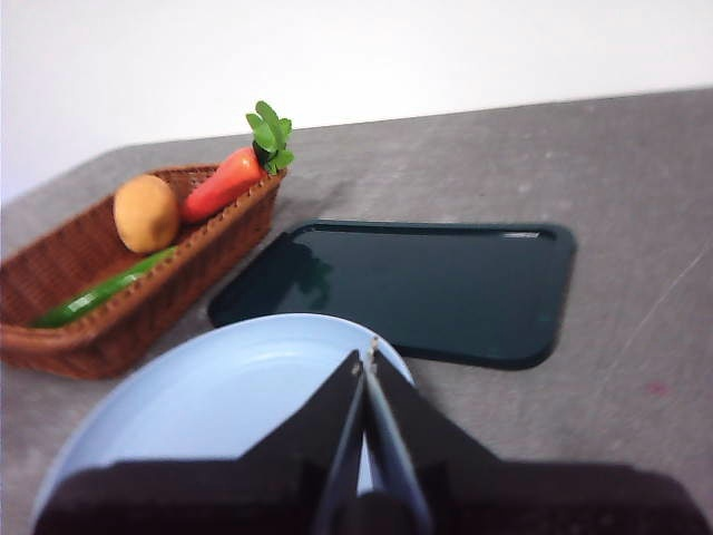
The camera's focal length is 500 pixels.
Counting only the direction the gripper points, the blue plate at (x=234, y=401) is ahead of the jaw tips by 6.4 in.
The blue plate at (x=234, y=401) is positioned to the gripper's left.
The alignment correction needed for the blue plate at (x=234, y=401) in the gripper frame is 3.3 in to the left and 4.9 in down.
